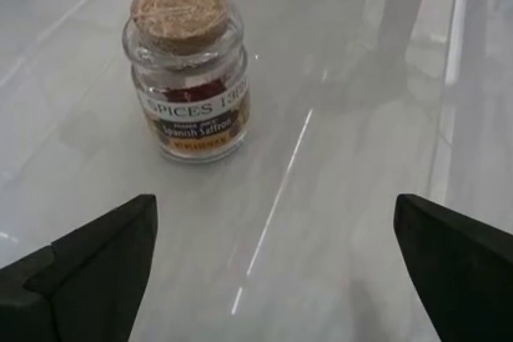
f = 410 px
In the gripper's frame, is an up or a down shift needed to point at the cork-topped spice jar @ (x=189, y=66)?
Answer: up
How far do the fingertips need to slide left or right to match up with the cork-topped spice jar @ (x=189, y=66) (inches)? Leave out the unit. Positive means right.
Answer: -1.0
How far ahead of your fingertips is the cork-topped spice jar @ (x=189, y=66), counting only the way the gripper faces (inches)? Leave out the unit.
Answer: 0.9
